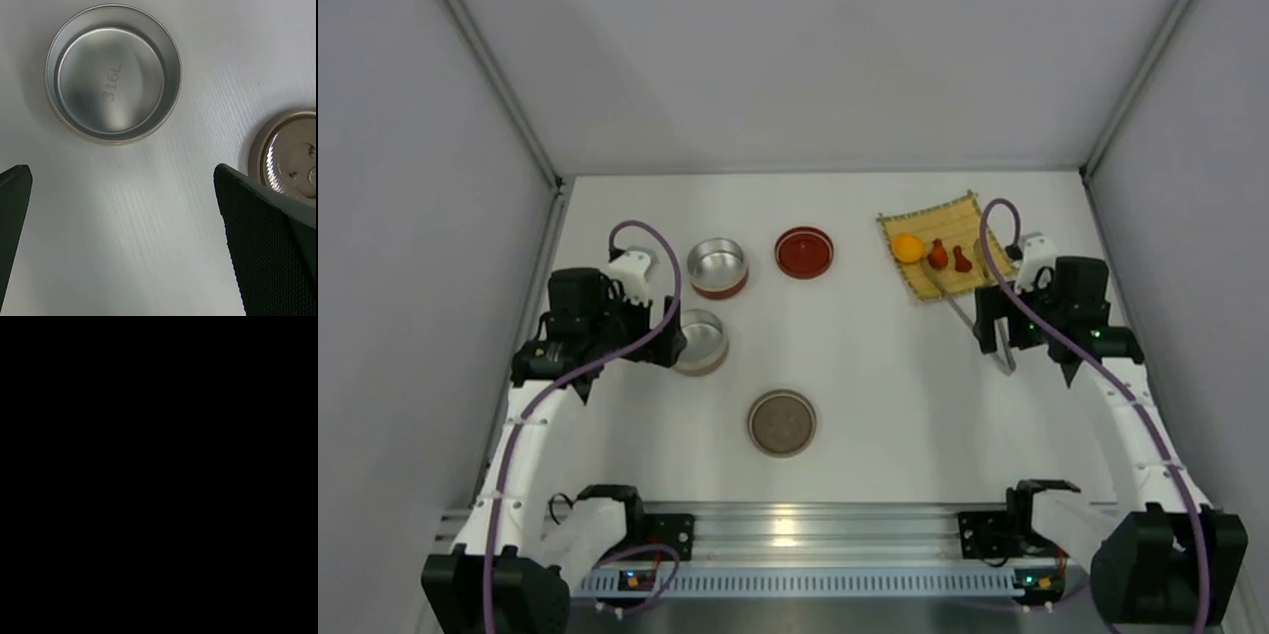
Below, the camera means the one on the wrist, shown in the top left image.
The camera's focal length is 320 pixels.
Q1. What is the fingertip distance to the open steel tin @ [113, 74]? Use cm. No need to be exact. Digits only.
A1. 16

